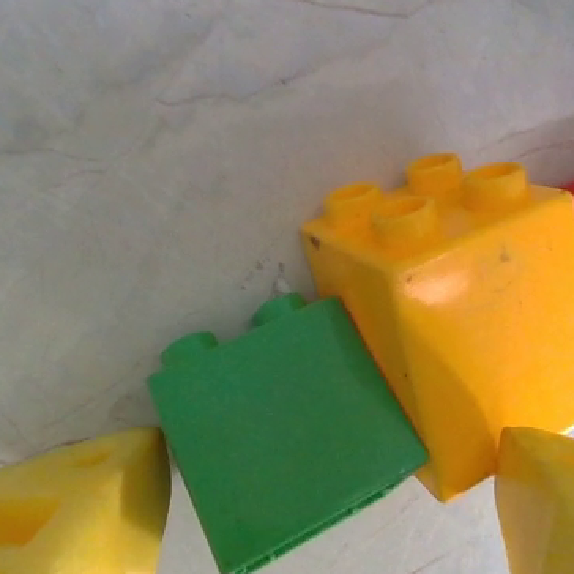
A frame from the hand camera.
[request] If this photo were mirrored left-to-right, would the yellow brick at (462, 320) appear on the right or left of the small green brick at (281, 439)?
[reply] left
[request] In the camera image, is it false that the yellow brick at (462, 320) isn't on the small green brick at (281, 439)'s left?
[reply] no
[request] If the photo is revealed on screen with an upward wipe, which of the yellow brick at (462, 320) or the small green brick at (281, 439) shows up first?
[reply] the small green brick
